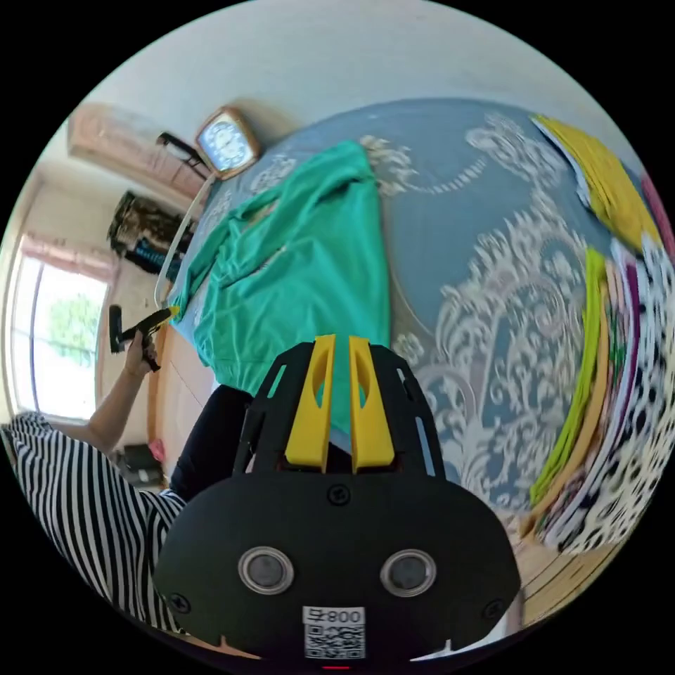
Give me the range from the camera to the surface at <411, 446>. A rough figure will do.
roughly 6 cm
Figure out the depth difference between the surface at <362, 188> and the closer surface at <496, 450>
A rough figure will do.
roughly 13 cm
Need to know if the surface at <406, 263> is further from the camera than the surface at <312, 415>. (Y/N)
Y
Next, the distance between the surface at <411, 446> and the surface at <496, 450>. A rough figure will do.
roughly 20 cm
How far from the camera would you say the surface at <413, 310> is? A rough figure will do.
roughly 24 cm
